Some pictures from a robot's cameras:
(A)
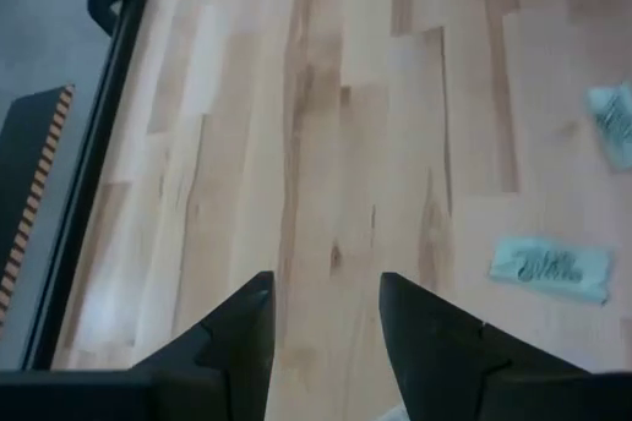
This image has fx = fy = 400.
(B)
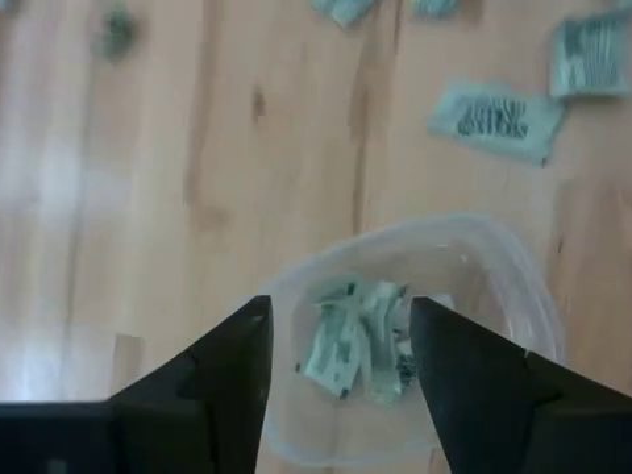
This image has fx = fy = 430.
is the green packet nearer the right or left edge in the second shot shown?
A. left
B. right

B

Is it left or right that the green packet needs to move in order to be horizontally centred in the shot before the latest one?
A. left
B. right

A

